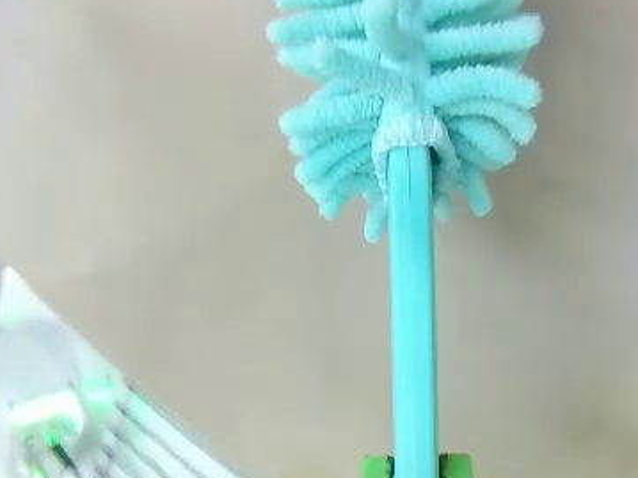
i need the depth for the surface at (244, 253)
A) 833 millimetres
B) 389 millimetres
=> B) 389 millimetres
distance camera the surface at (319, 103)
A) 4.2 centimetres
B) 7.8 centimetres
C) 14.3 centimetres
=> C) 14.3 centimetres
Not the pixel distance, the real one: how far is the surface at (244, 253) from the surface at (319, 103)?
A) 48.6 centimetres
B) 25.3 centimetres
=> B) 25.3 centimetres
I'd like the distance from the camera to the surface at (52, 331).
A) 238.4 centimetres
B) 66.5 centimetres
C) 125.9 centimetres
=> B) 66.5 centimetres
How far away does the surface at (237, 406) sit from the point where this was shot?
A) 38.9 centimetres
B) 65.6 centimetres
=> A) 38.9 centimetres
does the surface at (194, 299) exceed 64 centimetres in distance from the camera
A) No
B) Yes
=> A) No
